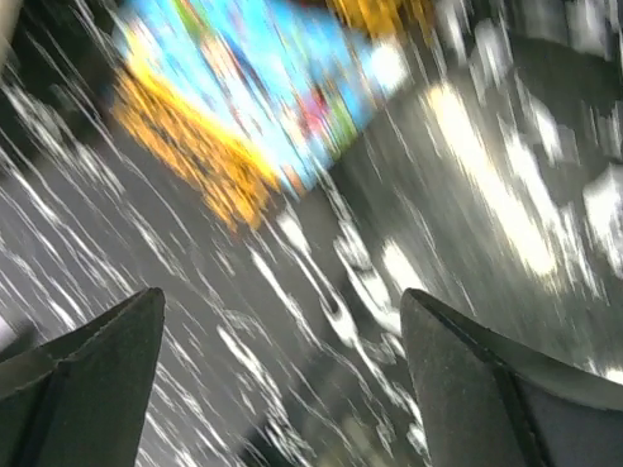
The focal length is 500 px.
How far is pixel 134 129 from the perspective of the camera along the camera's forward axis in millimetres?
313

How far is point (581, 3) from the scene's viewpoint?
6.97 inches

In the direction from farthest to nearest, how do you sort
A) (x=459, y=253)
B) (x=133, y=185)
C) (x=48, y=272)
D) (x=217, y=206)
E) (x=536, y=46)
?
(x=48, y=272) → (x=133, y=185) → (x=217, y=206) → (x=459, y=253) → (x=536, y=46)

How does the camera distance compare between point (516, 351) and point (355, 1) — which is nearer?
point (516, 351)

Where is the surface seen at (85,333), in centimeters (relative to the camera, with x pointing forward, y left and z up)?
(10.4, 4.9, -2.2)

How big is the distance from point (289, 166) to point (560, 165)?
0.127m

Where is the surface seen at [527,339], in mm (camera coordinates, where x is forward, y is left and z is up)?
(265, -113, -56)

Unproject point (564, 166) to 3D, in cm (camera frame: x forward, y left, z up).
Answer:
(20.9, -10.4, 2.8)

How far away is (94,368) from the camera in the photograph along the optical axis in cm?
9.5

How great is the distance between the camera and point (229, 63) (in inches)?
9.65

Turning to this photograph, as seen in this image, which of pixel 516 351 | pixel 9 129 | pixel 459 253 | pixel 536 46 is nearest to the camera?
pixel 516 351

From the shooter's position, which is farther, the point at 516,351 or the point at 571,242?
the point at 571,242

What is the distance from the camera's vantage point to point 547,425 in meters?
0.070

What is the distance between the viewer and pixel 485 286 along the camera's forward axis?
0.261 m

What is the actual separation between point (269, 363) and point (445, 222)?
22.2 centimetres

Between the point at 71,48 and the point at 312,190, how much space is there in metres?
0.203

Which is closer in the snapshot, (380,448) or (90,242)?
(380,448)

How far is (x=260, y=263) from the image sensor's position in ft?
1.145

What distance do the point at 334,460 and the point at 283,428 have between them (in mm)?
55

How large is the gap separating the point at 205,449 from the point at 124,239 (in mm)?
308

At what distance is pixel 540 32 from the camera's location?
7.42 inches

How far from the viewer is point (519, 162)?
0.218 meters

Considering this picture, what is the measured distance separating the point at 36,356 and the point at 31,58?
1.168 ft
